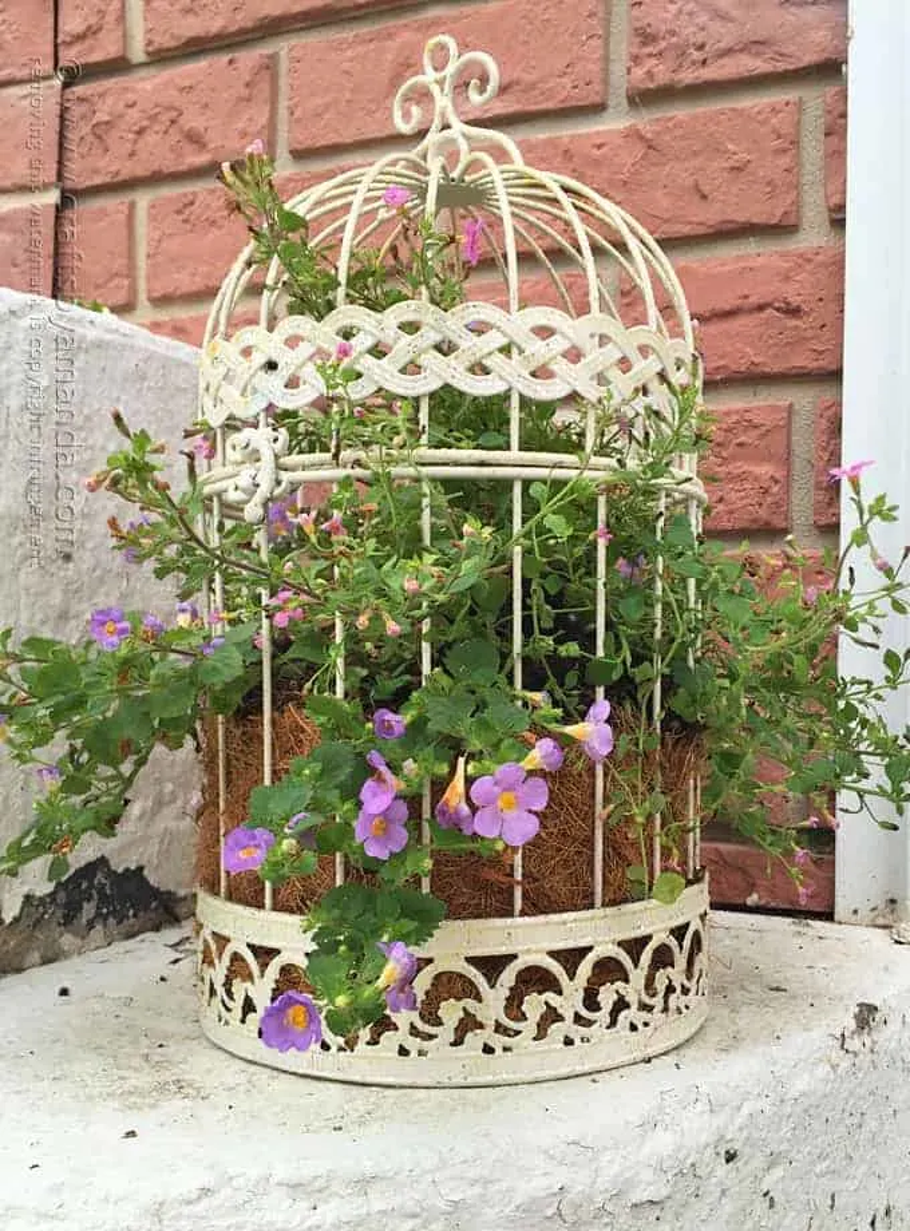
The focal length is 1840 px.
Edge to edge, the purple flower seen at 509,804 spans 2.6 centimetres.
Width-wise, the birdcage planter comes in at 18.8 centimetres.
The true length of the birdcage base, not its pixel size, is 19.6 centimetres.
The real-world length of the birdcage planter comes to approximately 41.1 centimetres.
